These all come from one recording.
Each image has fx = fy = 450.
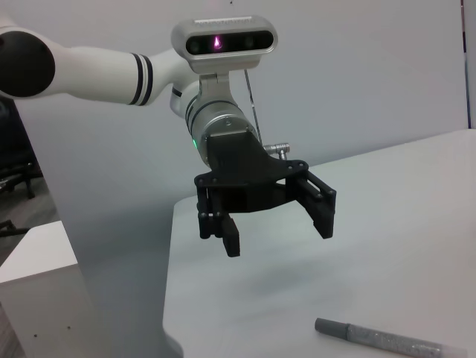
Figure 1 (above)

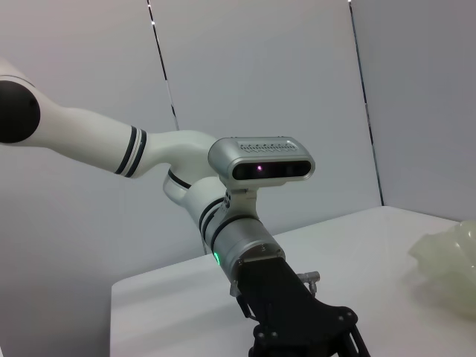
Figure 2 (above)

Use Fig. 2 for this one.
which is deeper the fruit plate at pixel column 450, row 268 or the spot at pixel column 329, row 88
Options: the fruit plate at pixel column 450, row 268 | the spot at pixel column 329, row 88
the spot at pixel column 329, row 88
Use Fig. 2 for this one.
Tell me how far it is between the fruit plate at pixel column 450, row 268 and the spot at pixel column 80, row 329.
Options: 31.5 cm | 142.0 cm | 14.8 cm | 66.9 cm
66.9 cm
